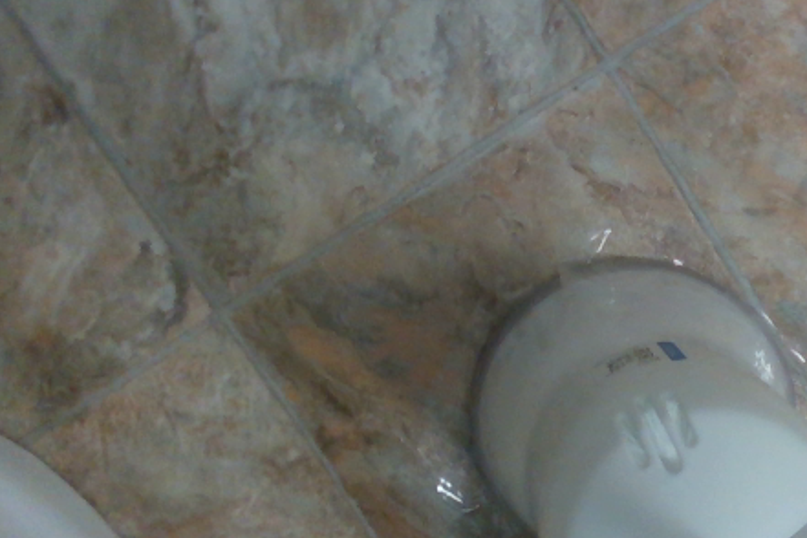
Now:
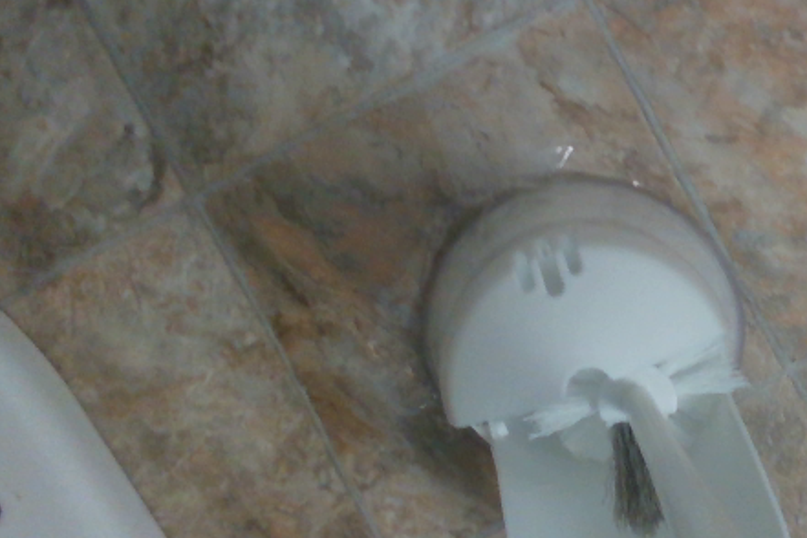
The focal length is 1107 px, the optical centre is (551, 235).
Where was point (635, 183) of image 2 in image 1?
[676, 263]
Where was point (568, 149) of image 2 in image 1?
[605, 232]
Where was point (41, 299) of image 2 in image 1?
[68, 434]
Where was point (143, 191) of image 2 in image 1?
[167, 311]
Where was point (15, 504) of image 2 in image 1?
out of view
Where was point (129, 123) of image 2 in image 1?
[144, 240]
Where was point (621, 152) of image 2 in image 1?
[659, 232]
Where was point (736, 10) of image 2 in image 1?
[768, 80]
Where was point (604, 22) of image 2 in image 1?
[634, 101]
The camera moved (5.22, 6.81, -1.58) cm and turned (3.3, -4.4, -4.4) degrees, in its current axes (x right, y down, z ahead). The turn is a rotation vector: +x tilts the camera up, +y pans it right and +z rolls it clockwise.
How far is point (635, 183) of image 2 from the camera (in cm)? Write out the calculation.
In image 1: (676, 263)
Lens distortion: small
With the camera's turn undone = (676, 263) rotated by (-3.3, 4.4, 4.4) degrees = (758, 341)
Disparity in y = 341 − 183 = 158 px
Pixels from centre = 341 − 235 = 106 px
Depth = (focal length × move down − pixels from centre × move ahead) ÷ disparity = (1107 × 6.81 − 106 × (-1.58)) ÷ 158 = (7538.67 − (-167.48)) ÷ 158 = 7706.15 ÷ 158 = 48.8 cm
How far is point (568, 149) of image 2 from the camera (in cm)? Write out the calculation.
In image 1: (605, 232)
Lens distortion: small
With the camera's turn undone = (605, 232) rotated by (-3.3, 4.4, 4.4) degrees = (688, 303)
Disparity in y = 303 − 149 = 154 px
Pixels from centre = 303 − 235 = 68 px
Depth = (focal length × move down − pixels from centre × move ahead) ÷ disparity = (1107 × 6.81 − 68 × (-1.58)) ÷ 154 = (7538.67 − (-107.44)) ÷ 154 = 7646.11 ÷ 154 = 49.7 cm
